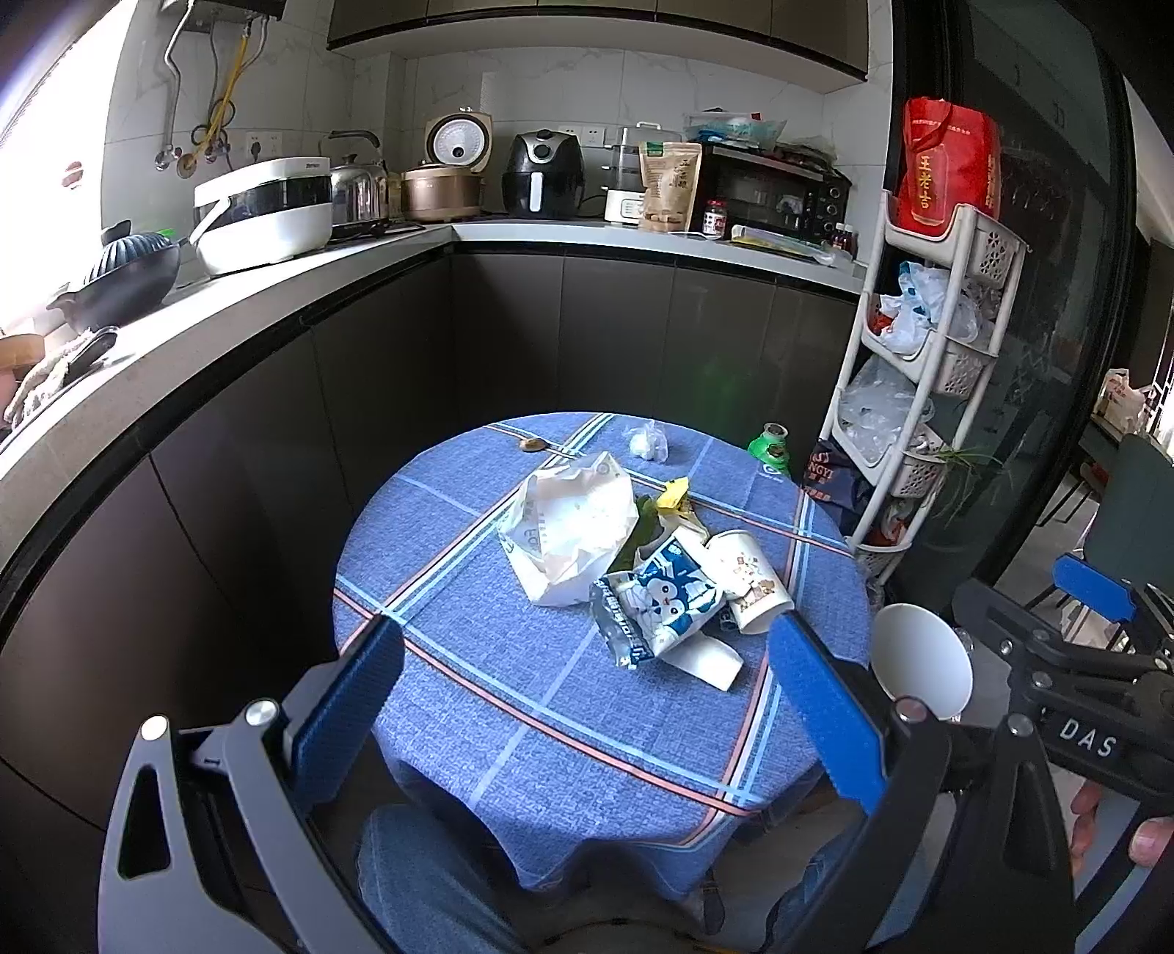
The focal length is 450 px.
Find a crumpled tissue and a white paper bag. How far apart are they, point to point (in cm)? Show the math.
Crumpled tissue: at (648, 442), depth ~ 57.8 cm
White paper bag: at (569, 525), depth ~ 42.5 cm
Gap across the image ~ 13.3 cm
Depth gap = 57.8 - 42.5 = 15.3 cm
Distance = sqrt(gap across the image**2 + depth gap**2) = sqrt(13.3**2 + 15.3**2) = 20.3 cm
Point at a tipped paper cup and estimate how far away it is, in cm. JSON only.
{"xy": [751, 573], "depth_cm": 36.2}
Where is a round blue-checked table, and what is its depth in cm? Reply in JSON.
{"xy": [514, 720], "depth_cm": 29.8}
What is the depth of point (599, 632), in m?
0.372
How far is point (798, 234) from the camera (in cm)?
122.5
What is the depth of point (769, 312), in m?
1.166
